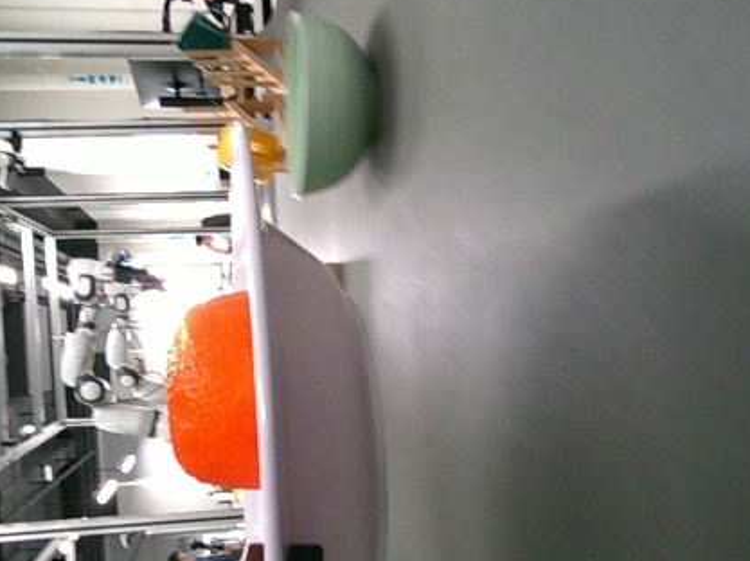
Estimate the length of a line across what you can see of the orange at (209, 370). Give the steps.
Actual size ≈ 5.5 cm
Edges: (205, 303), (216, 484)
Apparent size = √((216 − 205)² + (484 − 303)²) = 181 px
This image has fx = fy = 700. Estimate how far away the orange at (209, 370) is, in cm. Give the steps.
Distance = focal length × actual size ÷ apparent size = 700 × 5.5 ÷ 181 = 21.3 cm
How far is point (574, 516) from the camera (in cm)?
23.4
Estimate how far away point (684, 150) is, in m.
0.168
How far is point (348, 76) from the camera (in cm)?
46.9
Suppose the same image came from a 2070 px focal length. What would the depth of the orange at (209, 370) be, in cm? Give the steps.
Distance = focal length × actual size ÷ apparent size = 2070 × 5.5 ÷ 181 = 62.9 cm
